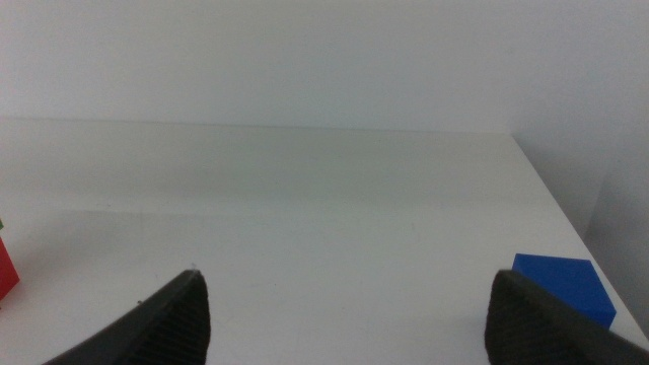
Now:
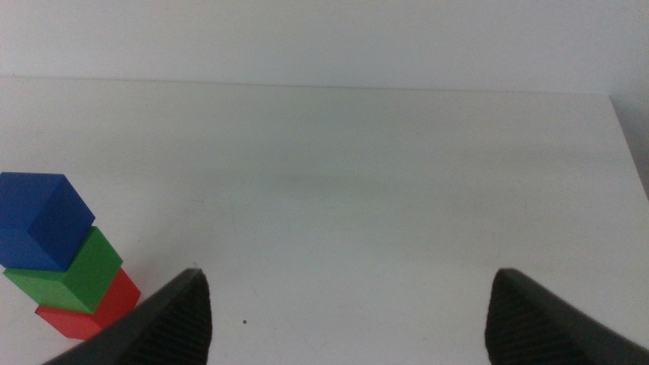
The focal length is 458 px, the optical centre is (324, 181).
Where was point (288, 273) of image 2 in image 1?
[199, 261]
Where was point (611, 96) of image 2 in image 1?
[513, 135]
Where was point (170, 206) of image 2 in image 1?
[73, 208]
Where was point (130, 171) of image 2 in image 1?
[33, 181]
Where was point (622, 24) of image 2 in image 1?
[513, 65]
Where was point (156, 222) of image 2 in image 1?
[53, 221]
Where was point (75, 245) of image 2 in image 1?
out of view
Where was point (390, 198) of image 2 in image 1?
[314, 203]
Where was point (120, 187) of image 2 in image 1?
[19, 192]
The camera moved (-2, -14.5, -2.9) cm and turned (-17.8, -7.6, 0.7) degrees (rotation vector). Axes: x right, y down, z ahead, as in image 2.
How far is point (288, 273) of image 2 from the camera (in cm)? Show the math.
Same point in image 1: (199, 261)
Lens distortion: small
Without the rotation = (199, 261) rotated by (17.8, 7.6, -0.7) degrees = (263, 118)
Shift in y = 118 - 273 = -155 px
Pixels from centre = 118 - 181 = -63 px
Depth = (focal length · move down - pixels from centre · move ahead) / shift = (458 · (-14.5) - (-63) · (-2.9)) / (-155) = (-6641 - 182.7) / (-155) = -6823.7 / (-155) = 44.0 cm
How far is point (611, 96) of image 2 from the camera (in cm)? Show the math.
Same point in image 1: (513, 135)
Lens distortion: small
Without the rotation = (513, 135) rotated by (17.8, 7.6, -0.7) degrees = (609, -31)
Shift in y = -31 - 96 = -127 px
Pixels from centre = -31 - 181 = -212 px
Depth = (focal length · move down - pixels from centre · move ahead) / shift = (458 · (-14.5) - (-212) · (-2.9)) / (-127) = (-6641 - 614.8) / (-127) = -7255.8 / (-127) = 57.1 cm
